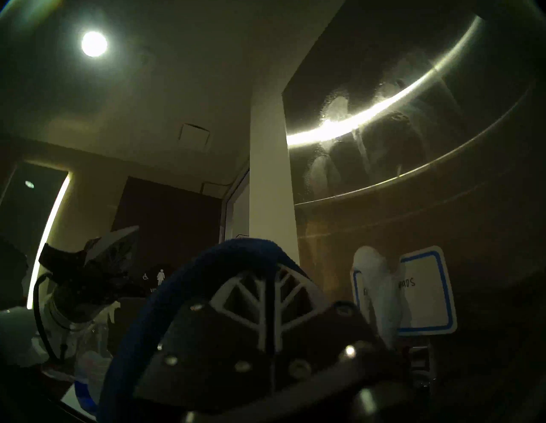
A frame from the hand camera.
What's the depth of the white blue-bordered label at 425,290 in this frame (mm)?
approximately 130 mm

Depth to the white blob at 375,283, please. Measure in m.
approximately 0.168 m

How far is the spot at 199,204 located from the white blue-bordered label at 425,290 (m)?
approximately 2.044 m

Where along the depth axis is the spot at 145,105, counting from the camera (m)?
approximately 1.497 m

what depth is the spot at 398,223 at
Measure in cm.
approximately 16.1 cm

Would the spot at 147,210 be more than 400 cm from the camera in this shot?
no

